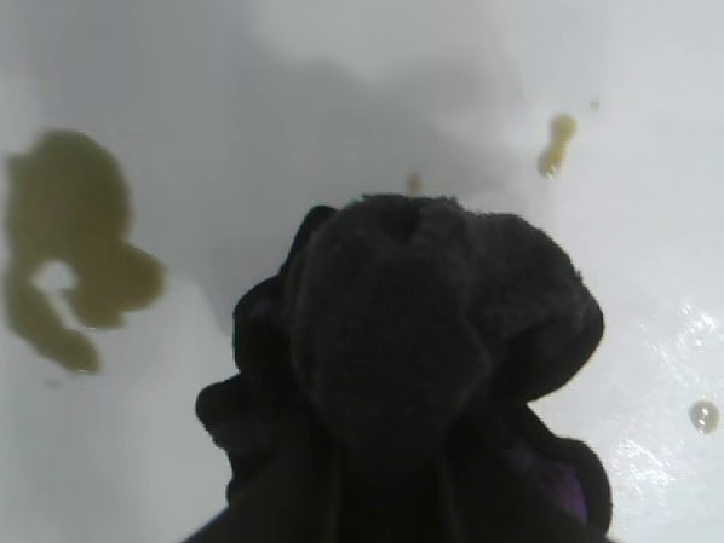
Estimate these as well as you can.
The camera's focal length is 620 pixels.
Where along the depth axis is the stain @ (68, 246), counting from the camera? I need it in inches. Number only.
7.8
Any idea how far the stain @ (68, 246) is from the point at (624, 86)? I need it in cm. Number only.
17.0
